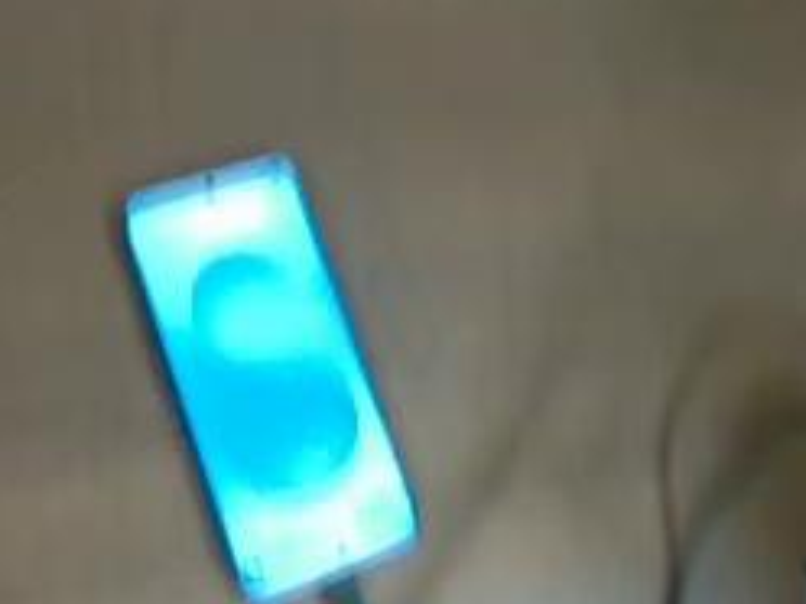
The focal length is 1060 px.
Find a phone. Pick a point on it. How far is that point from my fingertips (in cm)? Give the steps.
Where the fingertips would meet: pixel (345, 580), depth: about 9.5 cm
Phone: pixel (284, 420), depth: about 41.1 cm
Forward = object depth - fingertip depth = 41.1 - 9.5 = 31.6 cm
Right of the fingertips: about -2.7 cm
Down from the fingertips: about 4.9 cm
Total distance = sqrt(forward^2 + right^2 + down^2) = sqrt(31.6^2 + (-2.7)^2 + 4.9^2) = 32.1 cm
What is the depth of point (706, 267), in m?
0.499
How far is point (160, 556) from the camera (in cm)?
39.0
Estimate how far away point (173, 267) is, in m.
0.415
